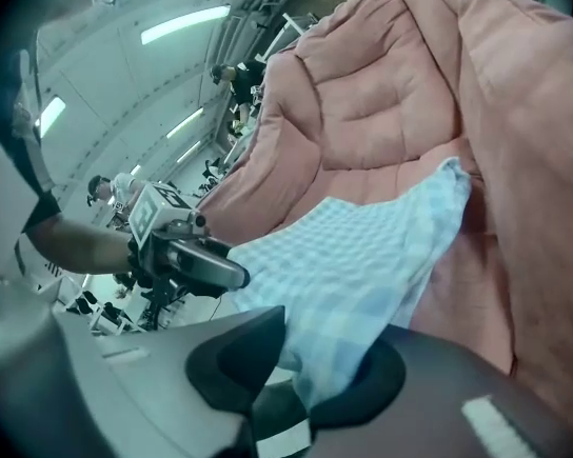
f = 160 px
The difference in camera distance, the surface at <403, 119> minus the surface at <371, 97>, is -4 cm.
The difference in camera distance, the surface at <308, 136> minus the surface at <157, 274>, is 23 cm.
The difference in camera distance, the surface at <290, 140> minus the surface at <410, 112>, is 16 cm.
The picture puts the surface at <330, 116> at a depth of 37 cm.
